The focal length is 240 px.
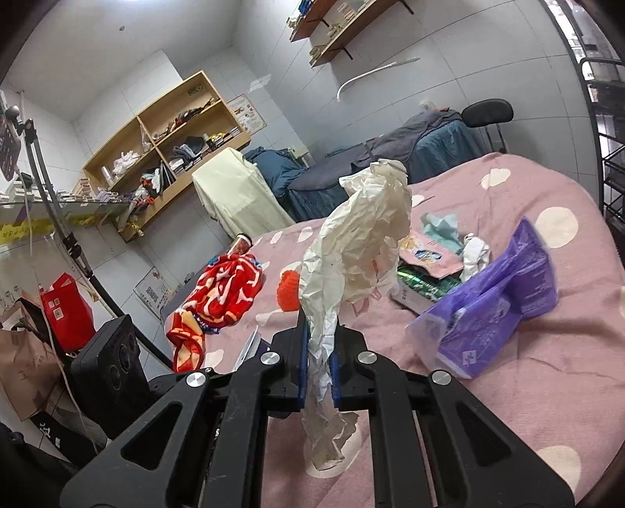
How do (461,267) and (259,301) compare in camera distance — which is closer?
(461,267)

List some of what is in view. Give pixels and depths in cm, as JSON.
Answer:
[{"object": "red patterned cloth", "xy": [223, 293], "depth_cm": 63.7}, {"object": "crumpled cream paper bag", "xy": [359, 242], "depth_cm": 10.4}, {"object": "purple plastic pack", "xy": [496, 301], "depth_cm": 13.6}]

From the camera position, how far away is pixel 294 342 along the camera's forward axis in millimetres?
85

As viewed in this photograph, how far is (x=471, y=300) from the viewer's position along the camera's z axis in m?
0.144

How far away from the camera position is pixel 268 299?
22.43 inches

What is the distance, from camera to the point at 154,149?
1.558m

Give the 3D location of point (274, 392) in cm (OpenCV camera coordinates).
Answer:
(-1.3, 4.2, 6.3)

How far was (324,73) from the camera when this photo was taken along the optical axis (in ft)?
5.512

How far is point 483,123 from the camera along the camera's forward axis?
2.857ft

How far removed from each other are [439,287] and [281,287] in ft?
0.944

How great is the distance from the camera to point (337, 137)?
7.484 ft

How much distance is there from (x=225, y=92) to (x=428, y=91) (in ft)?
8.535

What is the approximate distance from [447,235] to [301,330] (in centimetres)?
30.4

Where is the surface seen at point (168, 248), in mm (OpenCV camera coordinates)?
(-1357, -33, 1913)

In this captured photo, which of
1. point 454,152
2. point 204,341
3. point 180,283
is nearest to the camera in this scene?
point 204,341

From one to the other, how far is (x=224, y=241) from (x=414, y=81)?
2.032 m

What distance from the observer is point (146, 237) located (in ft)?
5.925

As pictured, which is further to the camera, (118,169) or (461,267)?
(118,169)
